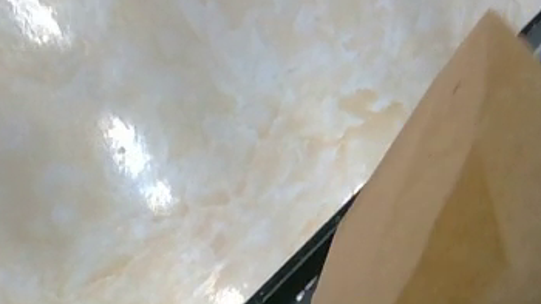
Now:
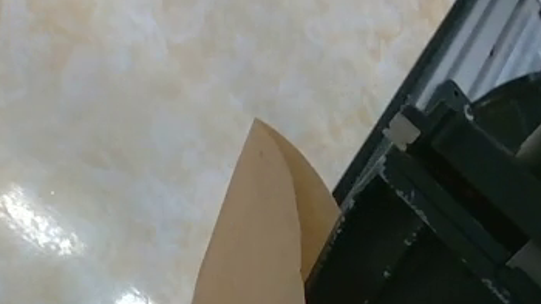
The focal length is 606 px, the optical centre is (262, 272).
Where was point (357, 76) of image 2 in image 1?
out of view
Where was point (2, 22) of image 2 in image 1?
out of view
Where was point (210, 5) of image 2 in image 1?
out of view
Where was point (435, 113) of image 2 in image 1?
moved
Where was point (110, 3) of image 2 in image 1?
out of view
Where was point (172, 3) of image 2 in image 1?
out of view
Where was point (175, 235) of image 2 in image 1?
[259, 116]
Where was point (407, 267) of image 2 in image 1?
moved
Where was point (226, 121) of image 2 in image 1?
out of view
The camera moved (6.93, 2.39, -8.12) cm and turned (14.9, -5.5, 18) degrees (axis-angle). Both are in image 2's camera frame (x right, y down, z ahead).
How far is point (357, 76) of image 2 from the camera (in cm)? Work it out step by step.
In image 1: out of view, so can't triangulate
Depth by eye ≈ 49.0 cm
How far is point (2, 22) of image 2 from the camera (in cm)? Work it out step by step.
In image 1: out of view, so can't triangulate
Depth by eye ≈ 33.4 cm
